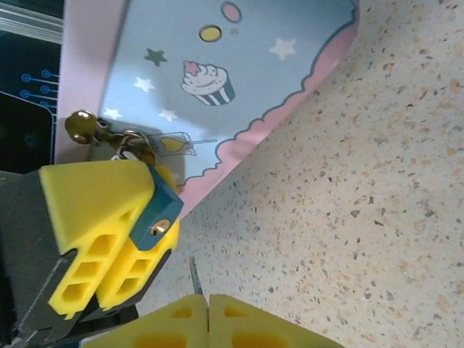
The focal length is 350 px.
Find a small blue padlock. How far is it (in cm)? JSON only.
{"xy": [158, 211], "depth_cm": 12.6}
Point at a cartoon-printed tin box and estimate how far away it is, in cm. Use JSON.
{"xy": [229, 55], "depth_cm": 10.1}
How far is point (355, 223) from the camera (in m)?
0.153
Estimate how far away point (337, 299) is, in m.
0.158
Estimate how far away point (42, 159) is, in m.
0.191
